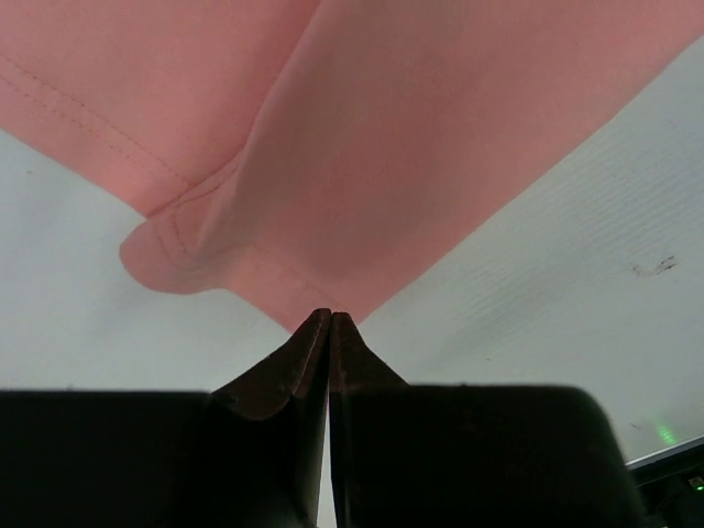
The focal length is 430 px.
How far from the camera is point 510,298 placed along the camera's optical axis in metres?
0.18

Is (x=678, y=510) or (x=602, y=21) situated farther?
(x=678, y=510)

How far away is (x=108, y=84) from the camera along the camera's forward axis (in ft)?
0.43

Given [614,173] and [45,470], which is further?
[614,173]

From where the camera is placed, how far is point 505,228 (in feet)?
0.53

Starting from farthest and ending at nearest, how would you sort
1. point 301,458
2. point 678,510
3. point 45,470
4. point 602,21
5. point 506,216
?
point 678,510 → point 506,216 → point 602,21 → point 301,458 → point 45,470

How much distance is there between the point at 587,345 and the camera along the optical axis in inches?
7.86

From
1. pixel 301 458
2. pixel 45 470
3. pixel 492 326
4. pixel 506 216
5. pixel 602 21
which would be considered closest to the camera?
pixel 45 470

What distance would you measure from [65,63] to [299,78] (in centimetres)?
7.2

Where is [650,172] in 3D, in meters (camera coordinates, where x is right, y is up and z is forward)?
(0.106, 0.035, 0.148)

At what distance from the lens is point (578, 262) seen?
0.563 ft

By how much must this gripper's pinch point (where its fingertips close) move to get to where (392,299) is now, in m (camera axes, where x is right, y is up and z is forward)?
(0.025, 0.005, 0.035)

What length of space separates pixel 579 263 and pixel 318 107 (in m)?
0.12

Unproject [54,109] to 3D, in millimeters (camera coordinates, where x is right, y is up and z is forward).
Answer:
(-93, 52, 135)

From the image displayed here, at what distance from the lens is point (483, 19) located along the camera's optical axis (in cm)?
11.3

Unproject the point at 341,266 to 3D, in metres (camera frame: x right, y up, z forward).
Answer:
(-0.002, 0.002, 0.166)

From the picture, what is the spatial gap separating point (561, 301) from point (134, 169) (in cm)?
17.5

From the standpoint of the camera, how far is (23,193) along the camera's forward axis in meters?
0.16

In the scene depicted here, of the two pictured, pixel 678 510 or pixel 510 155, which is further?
pixel 678 510

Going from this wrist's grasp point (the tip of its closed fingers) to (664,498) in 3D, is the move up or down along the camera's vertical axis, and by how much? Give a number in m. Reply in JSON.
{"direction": "down", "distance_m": 0.123}

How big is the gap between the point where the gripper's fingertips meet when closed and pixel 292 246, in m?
0.03

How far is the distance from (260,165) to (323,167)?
20 millimetres

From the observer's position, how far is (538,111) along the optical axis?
5.05 inches

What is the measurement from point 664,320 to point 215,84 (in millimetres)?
206

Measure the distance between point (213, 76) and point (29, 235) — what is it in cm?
10.6

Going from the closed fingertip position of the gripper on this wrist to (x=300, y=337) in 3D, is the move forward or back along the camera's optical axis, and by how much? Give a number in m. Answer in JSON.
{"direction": "back", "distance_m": 0.035}

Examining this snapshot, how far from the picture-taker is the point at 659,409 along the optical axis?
0.23m
